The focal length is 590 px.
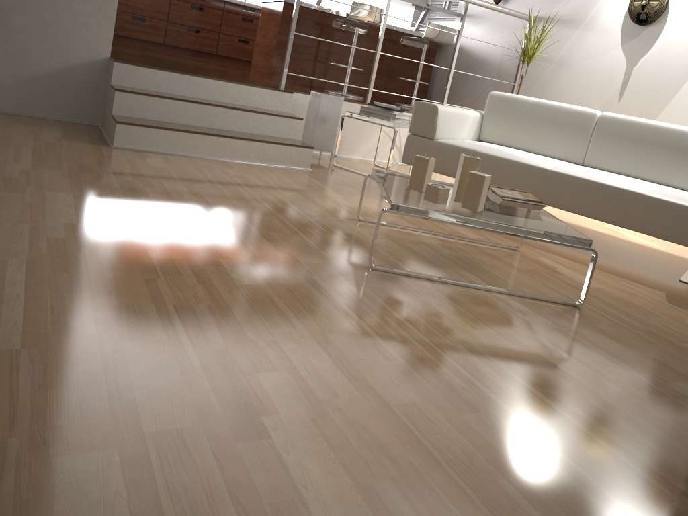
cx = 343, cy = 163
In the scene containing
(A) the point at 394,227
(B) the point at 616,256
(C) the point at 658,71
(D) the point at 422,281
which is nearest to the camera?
(D) the point at 422,281

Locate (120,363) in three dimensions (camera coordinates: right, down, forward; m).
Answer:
(-0.44, 0.39, 1.16)

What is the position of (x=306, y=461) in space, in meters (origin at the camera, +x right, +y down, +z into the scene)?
(-0.06, 0.50, 0.98)

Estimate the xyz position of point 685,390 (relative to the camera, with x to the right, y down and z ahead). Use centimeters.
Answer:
(92, 61, 158)

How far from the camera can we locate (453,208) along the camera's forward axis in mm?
2126

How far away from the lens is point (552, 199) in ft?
10.0

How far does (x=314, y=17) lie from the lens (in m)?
5.74

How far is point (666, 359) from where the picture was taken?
5.84 feet

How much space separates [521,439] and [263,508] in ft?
1.89

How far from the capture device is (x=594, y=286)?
7.95 ft

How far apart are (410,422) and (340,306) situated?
21.1 inches

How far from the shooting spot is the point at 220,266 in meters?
1.79

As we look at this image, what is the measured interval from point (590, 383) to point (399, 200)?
834 millimetres

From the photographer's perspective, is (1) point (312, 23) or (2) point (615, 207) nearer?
(2) point (615, 207)

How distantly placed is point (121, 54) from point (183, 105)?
1.39m

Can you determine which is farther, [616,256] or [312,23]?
[312,23]

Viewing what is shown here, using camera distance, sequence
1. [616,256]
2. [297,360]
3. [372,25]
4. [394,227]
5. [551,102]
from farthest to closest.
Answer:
[372,25]
[551,102]
[616,256]
[394,227]
[297,360]

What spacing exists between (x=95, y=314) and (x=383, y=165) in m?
3.49

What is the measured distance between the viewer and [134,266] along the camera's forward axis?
5.44 feet

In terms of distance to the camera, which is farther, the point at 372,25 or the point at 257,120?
the point at 372,25

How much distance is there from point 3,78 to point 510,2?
14.2ft

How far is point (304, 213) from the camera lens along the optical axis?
264cm

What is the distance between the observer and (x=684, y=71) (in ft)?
13.3
